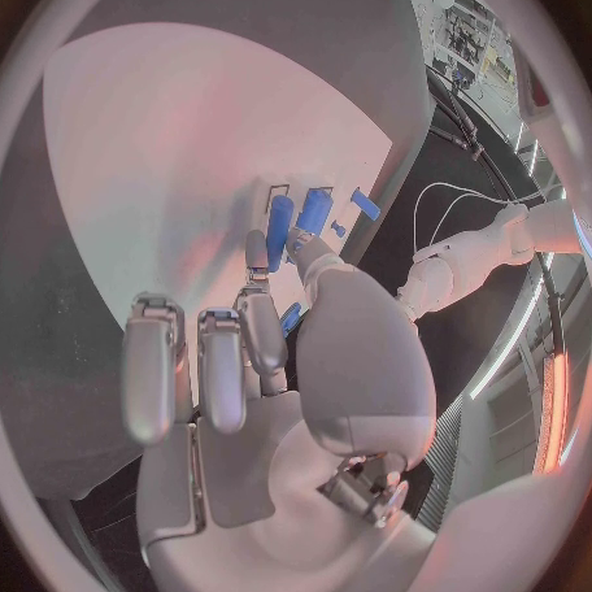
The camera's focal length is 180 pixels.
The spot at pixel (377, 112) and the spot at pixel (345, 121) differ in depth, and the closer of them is the spot at pixel (345, 121).
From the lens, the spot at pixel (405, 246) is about 66.9 centimeters away.
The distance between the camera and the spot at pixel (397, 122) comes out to 21.2 centimeters.
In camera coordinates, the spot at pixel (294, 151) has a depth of 11.4 centimeters.
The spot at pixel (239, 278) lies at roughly 16.1 centimeters from the camera.
